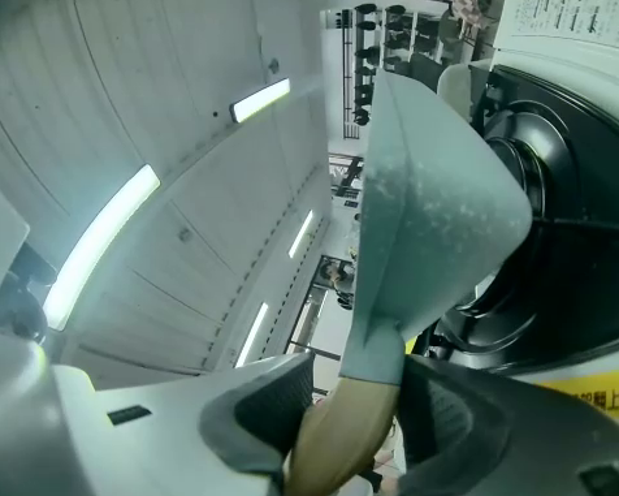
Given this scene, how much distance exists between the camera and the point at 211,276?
2408 mm

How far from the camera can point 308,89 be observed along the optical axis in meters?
3.15

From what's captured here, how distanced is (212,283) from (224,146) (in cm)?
159.2

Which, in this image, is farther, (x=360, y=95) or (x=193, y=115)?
(x=360, y=95)

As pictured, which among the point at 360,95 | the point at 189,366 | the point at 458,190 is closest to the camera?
the point at 458,190

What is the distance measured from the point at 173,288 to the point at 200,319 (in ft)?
2.03

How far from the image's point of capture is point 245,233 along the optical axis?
9.461 feet

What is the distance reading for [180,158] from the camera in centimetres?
169.6

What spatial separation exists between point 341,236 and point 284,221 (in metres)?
1.39

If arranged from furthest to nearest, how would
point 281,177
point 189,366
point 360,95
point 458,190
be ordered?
point 281,177 → point 360,95 → point 189,366 → point 458,190

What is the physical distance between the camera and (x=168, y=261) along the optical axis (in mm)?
1819

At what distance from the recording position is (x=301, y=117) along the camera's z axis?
333.3 cm

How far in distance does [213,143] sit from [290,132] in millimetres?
1727

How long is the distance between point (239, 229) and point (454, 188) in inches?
114.15

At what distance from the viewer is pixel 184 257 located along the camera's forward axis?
6.518 feet

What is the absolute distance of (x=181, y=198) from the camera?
182.0 centimetres

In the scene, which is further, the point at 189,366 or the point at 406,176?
the point at 189,366

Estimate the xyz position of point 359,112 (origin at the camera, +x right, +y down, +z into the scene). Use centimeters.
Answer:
(72.9, -223.5, 282.0)

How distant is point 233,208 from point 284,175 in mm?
1268

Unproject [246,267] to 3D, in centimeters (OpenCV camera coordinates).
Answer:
(-98.1, 29.4, 305.8)

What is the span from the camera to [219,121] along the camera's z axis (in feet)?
6.40

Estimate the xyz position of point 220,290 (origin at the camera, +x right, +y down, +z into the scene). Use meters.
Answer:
(-1.217, 0.562, 2.601)

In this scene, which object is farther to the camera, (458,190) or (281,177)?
(281,177)
